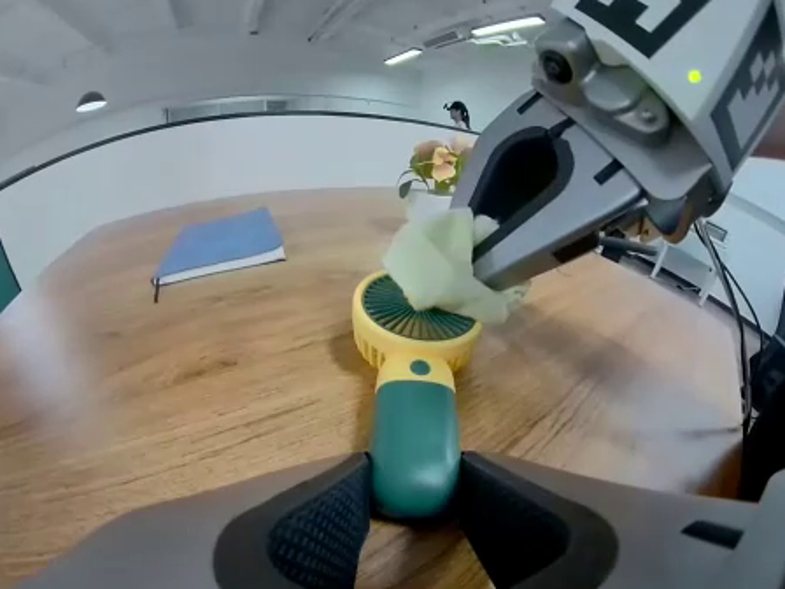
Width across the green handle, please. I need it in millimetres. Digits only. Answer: 34
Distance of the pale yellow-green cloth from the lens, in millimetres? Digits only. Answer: 131
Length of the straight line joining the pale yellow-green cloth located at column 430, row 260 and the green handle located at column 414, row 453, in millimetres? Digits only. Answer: 90
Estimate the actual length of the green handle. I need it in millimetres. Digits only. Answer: 53
